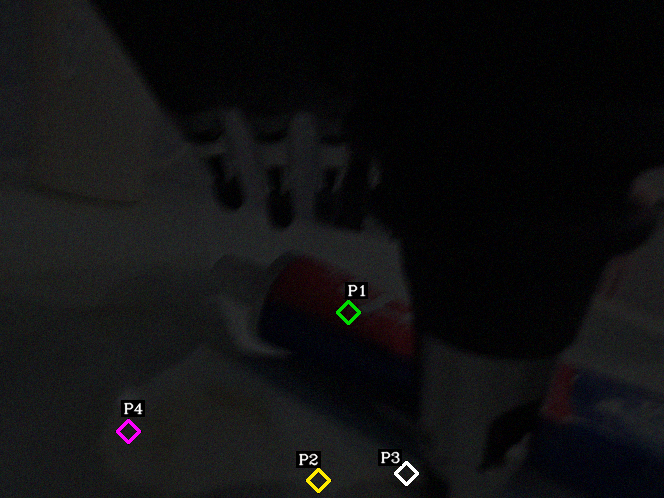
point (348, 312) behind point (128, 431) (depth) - 4.7 cm
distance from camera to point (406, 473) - 10.1 cm
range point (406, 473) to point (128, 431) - 8.3 cm
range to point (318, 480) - 8.5 cm
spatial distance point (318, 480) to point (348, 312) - 6.0 cm
